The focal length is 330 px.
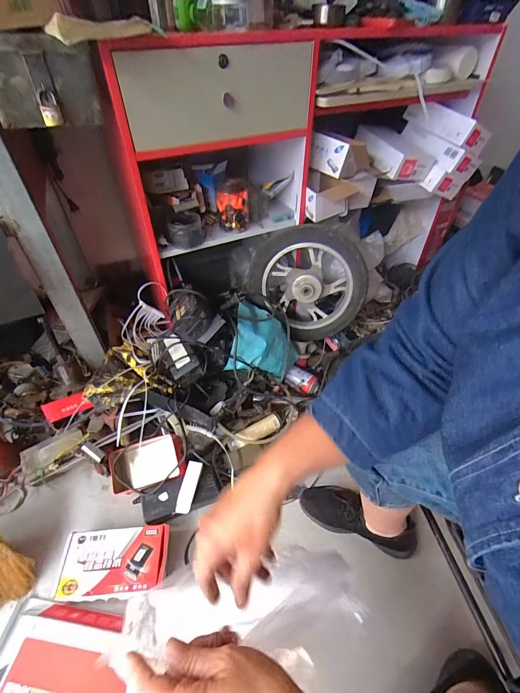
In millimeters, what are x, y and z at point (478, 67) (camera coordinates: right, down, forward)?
(616, -788, 943)

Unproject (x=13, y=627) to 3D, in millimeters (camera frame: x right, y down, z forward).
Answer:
(-451, 516, 613)

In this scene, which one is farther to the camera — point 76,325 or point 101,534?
point 76,325

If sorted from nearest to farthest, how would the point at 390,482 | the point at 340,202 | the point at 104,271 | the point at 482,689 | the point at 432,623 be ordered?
the point at 390,482 → the point at 482,689 → the point at 432,623 → the point at 340,202 → the point at 104,271

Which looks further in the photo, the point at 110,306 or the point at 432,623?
the point at 110,306

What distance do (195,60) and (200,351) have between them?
59.3 cm

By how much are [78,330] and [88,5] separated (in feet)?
2.160

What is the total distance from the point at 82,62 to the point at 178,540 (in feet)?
2.997

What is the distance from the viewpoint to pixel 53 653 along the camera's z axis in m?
0.575

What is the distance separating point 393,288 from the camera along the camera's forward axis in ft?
4.112

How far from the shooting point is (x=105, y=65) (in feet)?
1.791

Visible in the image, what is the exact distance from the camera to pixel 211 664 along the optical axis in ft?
0.826

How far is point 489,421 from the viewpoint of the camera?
0.761ft

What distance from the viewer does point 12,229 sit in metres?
0.656

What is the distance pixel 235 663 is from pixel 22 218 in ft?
2.529

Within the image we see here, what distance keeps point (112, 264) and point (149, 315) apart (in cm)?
49.6

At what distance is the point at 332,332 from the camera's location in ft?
3.436

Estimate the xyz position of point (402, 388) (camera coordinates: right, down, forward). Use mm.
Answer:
(143, 42, 335)

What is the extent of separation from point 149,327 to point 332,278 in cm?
62.6

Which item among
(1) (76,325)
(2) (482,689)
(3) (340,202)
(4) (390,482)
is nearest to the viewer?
(4) (390,482)

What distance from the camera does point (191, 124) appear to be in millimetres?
697

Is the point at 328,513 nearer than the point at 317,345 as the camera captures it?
Yes

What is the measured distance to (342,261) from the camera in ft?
3.178
